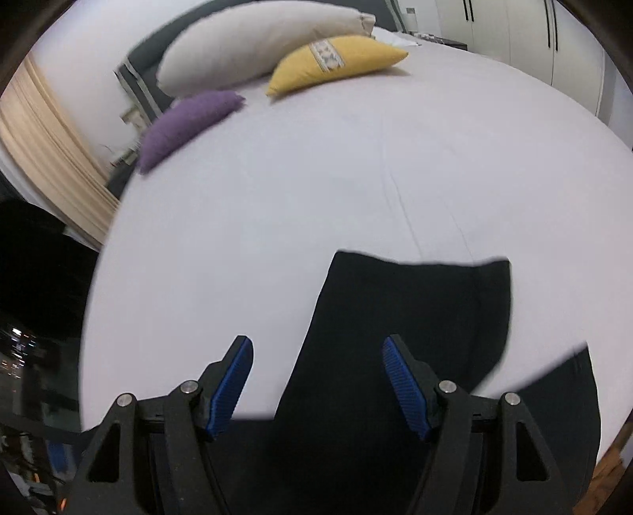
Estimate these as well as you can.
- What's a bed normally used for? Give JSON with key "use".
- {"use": "sleeping or resting"}
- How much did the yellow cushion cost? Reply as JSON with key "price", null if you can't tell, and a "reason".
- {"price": null, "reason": "can't tell the price from a photo"}
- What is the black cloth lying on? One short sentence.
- The black cloth is lying on the white sheet of the bed.
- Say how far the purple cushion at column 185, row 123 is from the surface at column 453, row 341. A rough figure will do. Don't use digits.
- Eighty-two centimetres.
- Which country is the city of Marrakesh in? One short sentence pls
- Marrakesh is in Morocco.
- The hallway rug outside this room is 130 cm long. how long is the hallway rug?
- 130 cm
